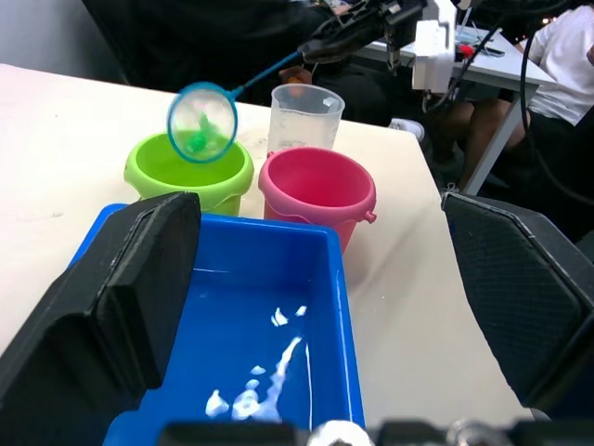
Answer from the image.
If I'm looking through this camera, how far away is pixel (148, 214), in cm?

Around 7 cm.

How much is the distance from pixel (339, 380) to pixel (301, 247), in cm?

About 13 cm.

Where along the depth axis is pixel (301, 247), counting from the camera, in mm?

The depth is 311 mm.

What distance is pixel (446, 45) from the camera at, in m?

Roughly 0.30 m from the viewpoint.

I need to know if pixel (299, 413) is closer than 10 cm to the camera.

No.

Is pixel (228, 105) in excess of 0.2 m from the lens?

Yes.

